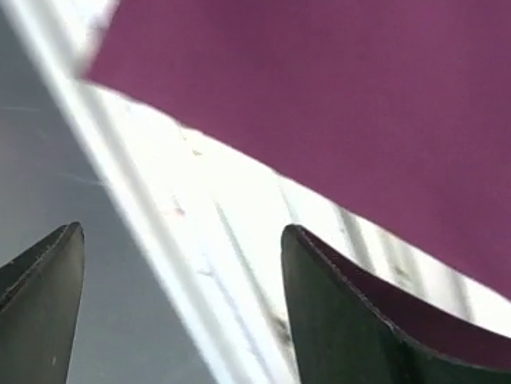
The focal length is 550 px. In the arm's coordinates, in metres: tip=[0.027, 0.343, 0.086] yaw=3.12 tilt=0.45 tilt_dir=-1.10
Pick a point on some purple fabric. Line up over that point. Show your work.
Purple fabric: at (379, 7)
Where the gripper would land: (226, 130)
Offset right in the image ≈ 0.049 m
Offset up in the image ≈ 0.049 m
Image right, in the arm's axes = (cos(yaw), sin(yaw)) = (cos(3.12), sin(3.12)) = (-1.000, 0.022)
Image up, in the arm's axes = (-sin(yaw), cos(yaw)) = (-0.022, -1.000)
Move = offset right × image right + offset up × image up = 0.049 × (-1.000, 0.022) + 0.049 × (-0.022, -1.000) = (-0.050, -0.048) m
Target = tip + move = (0.027, 0.343) + (-0.050, -0.048) = (-0.023, 0.295) m
Length of the move = √((-0.050)² + (-0.048)²) = 0.069 m
Lined up before moving (within 0.02 m)? 0.069 ≥ 0.02, so no
